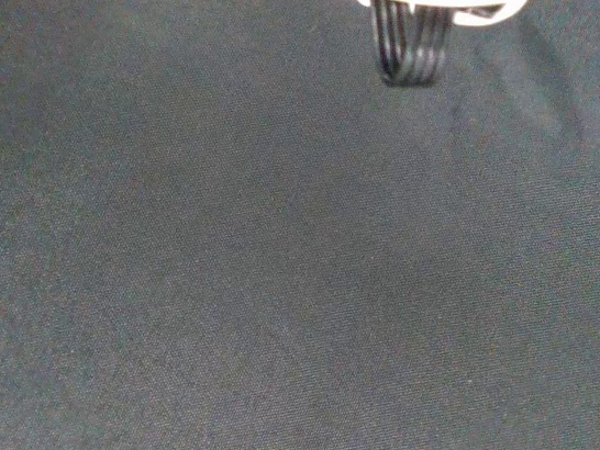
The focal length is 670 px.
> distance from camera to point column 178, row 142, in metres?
0.204
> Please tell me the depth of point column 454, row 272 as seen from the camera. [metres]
0.210
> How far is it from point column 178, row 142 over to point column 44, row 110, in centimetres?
4.0
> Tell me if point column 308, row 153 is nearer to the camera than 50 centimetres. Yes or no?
Yes
